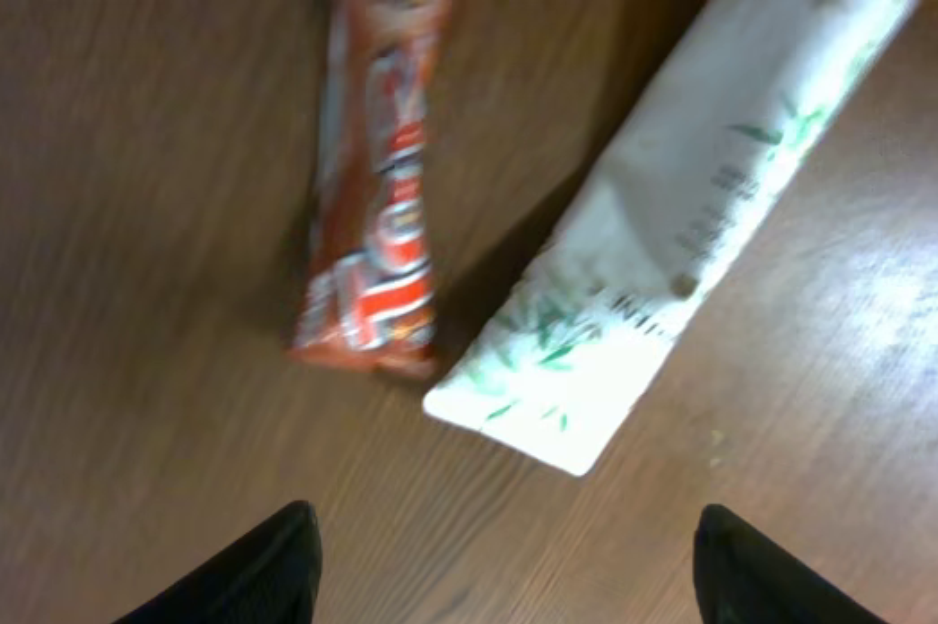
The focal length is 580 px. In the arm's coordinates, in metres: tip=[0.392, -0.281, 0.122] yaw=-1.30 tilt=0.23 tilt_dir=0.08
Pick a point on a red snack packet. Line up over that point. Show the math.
Red snack packet: pixel (375, 187)
Where the gripper would land: (491, 366)
Offset right in the picture ≈ -0.039 m
Offset up in the picture ≈ 0.059 m
Picture right, in the arm's axes = (cos(yaw), sin(yaw)) = (cos(-1.30), sin(-1.30)) = (0.267, -0.964)
Picture up, in the arm's axes = (-sin(yaw), cos(yaw)) = (0.964, 0.267)
Move = offset right × picture right + offset up × picture up = -0.039 × (0.267, -0.964) + 0.059 × (0.964, 0.267) = (0.046, 0.053) m
New position = tip + move = (0.392, -0.281) + (0.046, 0.053) = (0.438, -0.228) m
Length of the move = √(0.046² + 0.053²) = 0.070 m
Lined up already (within 0.02 m)? 0.070 ≥ 0.02, so no
